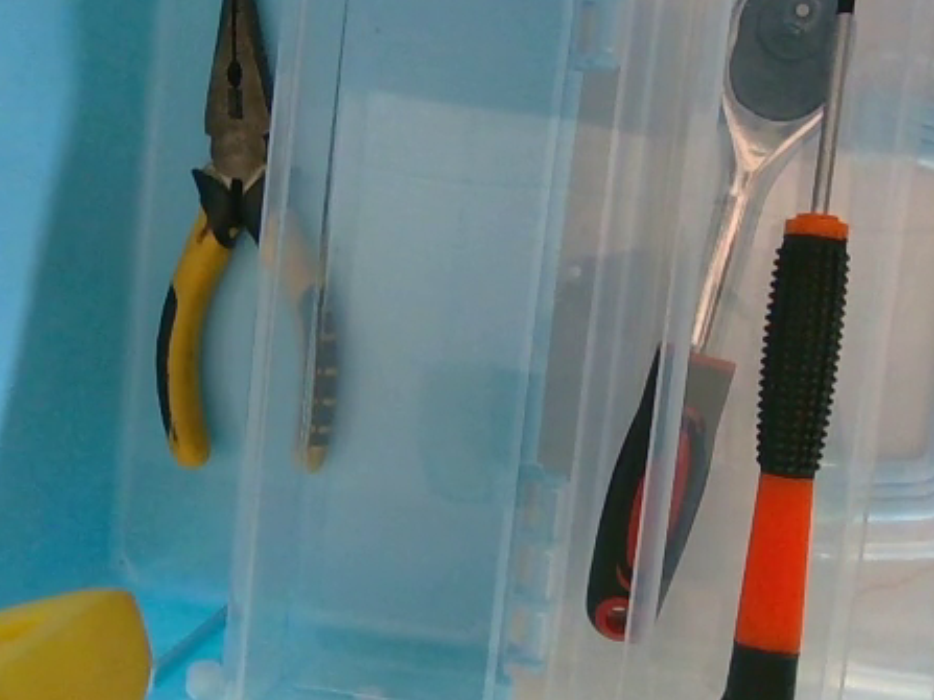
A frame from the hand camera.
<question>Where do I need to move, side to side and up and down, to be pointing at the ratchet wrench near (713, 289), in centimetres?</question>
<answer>3 cm to the right and 0 cm up in the gripper's own frame.</answer>
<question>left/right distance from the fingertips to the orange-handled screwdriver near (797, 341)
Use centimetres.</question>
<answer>About 4 cm to the right.</answer>
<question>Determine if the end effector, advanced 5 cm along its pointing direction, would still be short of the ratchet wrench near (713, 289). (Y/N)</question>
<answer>Y</answer>
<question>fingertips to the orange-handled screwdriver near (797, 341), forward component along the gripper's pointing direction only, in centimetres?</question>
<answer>6 cm forward.</answer>
